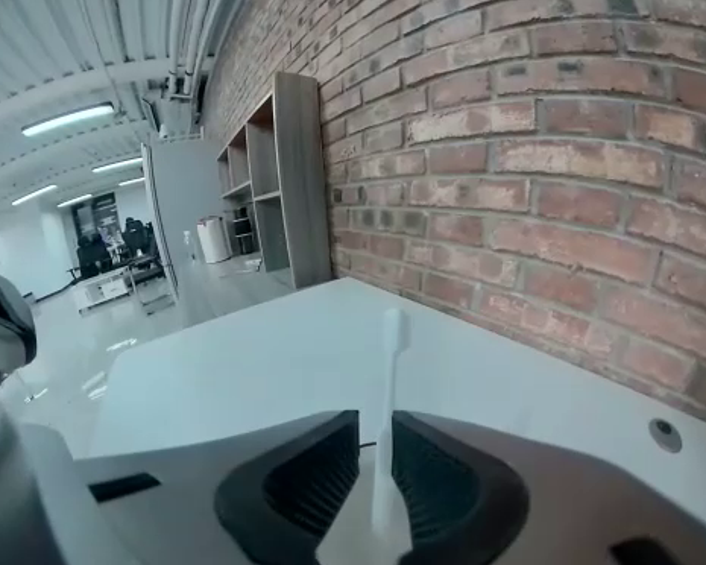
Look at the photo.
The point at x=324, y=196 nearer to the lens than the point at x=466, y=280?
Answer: no
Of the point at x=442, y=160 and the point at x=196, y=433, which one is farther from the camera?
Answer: the point at x=442, y=160
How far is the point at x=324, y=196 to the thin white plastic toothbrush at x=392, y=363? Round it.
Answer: 51 centimetres
